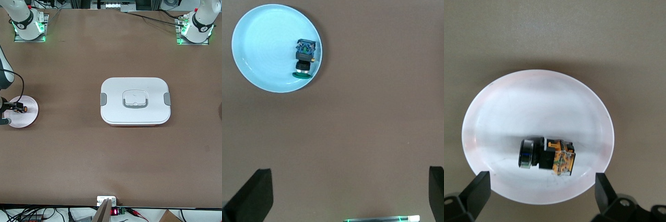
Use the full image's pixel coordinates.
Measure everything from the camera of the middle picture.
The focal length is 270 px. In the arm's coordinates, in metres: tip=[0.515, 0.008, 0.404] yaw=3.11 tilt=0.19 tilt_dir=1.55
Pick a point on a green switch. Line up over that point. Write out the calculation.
Green switch: at (304, 57)
Going straight down, the gripper lands at: (363, 47)
Error right in the image ≈ -0.118 m
Error up in the image ≈ -0.013 m
Image right, in the arm's axes = (cos(yaw), sin(yaw)) = (cos(3.11), sin(3.11)) = (-1.000, 0.032)
Image up, in the arm's axes = (-sin(yaw), cos(yaw)) = (-0.032, -1.000)
Move = error right × image right + error up × image up = -0.118 × (-1.000, 0.032) + (-0.013) × (-0.032, -1.000) = (0.118, 0.009) m
Goal = tip + move = (0.515, 0.008) + (0.118, 0.009) = (0.633, 0.017) m
Distance to move = √(0.118² + 0.009²) = 0.118 m
Lined up before the move (within 0.02 m)? 0.118 ≥ 0.02, so no
